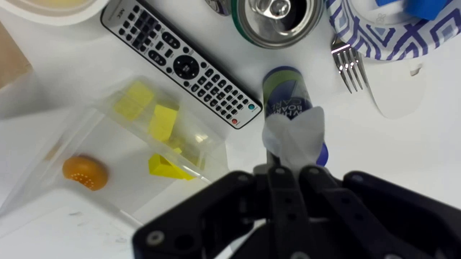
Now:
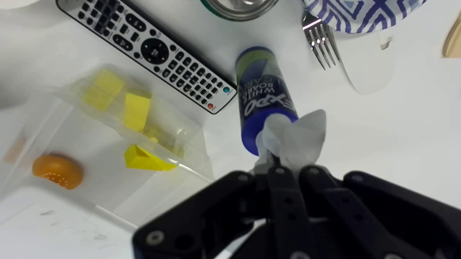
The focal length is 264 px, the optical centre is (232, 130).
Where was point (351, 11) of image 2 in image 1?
[382, 38]
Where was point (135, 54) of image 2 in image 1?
[167, 69]
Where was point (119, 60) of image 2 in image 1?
[152, 74]
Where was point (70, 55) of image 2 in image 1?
[107, 66]
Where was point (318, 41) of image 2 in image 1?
[346, 65]
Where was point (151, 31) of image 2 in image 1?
[184, 48]
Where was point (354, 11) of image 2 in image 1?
[385, 38]
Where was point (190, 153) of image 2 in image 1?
[211, 164]
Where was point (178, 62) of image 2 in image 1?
[207, 79]
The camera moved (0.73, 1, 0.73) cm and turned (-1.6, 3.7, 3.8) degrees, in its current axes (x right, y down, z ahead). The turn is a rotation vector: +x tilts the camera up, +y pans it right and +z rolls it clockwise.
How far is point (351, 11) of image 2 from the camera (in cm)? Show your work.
Same point in image 1: (382, 38)
Lens distortion: small
Without the rotation = (382, 38) rotated by (1.6, -3.7, -3.8) degrees = (355, 24)
Shift in y = 24 - 11 = 13 px
Pixels from centre = 24 - 130 = -106 px
Depth = (focal length * move down - pixels from centre * move ahead) / shift = (264 * 1 - (-106) * 0.73) / 13 = (264 - (-77.38)) / 13 = 341.38 / 13 = 26.3 cm
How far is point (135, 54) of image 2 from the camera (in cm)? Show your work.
Same point in image 1: (167, 69)
Lens distortion: small
Without the rotation = (167, 69) rotated by (1.6, -3.7, -3.8) degrees = (144, 65)
Shift in y = 65 - 54 = 11 px
Pixels from centre = 65 - 130 = -65 px
Depth = (focal length * move down - pixels from centre * move ahead) / shift = (264 * 1 - (-65) * 0.73) / 11 = (264 - (-47.45)) / 11 = 311.45 / 11 = 28.3 cm
